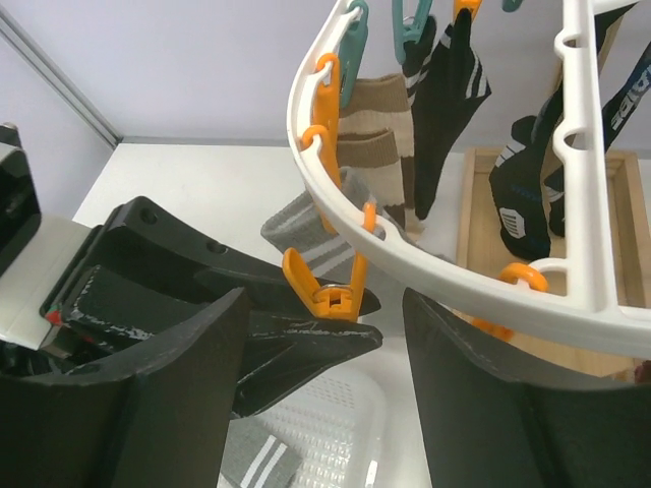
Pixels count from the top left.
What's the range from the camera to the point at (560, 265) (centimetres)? 11.9 centimetres.
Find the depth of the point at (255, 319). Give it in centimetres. 16.8 centimetres.
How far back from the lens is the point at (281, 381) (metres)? 0.194 metres.
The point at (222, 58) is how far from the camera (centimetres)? 68.5 centimetres.
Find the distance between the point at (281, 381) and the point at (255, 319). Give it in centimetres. 4.5 centimetres.
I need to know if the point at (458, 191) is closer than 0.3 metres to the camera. No.
